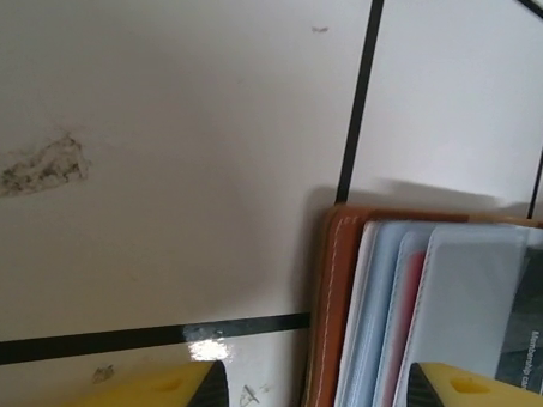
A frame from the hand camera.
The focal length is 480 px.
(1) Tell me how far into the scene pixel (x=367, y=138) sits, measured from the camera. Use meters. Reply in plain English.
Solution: Measured from the camera, pixel (x=367, y=138) is 0.115 m away.
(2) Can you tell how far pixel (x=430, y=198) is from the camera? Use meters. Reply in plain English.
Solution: Pixel (x=430, y=198) appears at a camera distance of 0.134 m.
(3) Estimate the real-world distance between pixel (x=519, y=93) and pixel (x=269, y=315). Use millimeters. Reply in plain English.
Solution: Taking depth into account, pixel (x=519, y=93) and pixel (x=269, y=315) are 113 mm apart.
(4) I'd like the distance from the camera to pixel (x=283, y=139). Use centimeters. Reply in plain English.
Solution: Pixel (x=283, y=139) appears at a camera distance of 10.1 cm.
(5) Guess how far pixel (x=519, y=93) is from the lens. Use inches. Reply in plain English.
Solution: Relative to the camera, pixel (x=519, y=93) sits at a depth of 6.0 in.
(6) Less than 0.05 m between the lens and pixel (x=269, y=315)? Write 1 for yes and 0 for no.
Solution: 0
